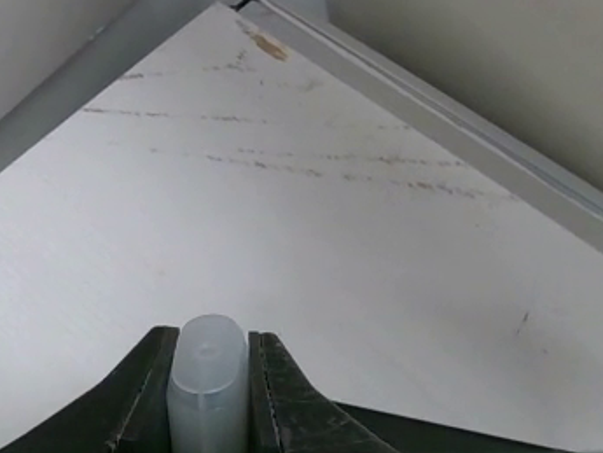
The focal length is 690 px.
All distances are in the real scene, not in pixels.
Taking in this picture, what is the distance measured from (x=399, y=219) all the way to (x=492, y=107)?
122 mm

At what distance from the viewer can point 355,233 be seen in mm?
405

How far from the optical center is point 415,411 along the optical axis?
1.157 ft

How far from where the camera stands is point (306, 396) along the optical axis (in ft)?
0.34

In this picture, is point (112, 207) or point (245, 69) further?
point (245, 69)

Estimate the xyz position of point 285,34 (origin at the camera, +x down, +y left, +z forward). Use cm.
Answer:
(-13.6, 1.2, 49.5)

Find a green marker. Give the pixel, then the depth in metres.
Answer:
(210,418), 0.116 metres

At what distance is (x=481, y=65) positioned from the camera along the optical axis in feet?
1.50

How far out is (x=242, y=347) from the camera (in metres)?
0.13

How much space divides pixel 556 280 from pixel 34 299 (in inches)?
11.62

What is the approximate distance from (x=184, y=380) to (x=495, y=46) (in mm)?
376

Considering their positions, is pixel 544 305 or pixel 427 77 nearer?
pixel 544 305

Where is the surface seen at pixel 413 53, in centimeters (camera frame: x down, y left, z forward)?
(-12.2, -7.8, 50.1)

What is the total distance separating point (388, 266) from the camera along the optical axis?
395 millimetres

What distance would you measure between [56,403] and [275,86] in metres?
0.24

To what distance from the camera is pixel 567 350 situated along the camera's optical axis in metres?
0.37

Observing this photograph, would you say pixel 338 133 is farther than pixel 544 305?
Yes

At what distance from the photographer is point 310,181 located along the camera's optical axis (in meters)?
0.42
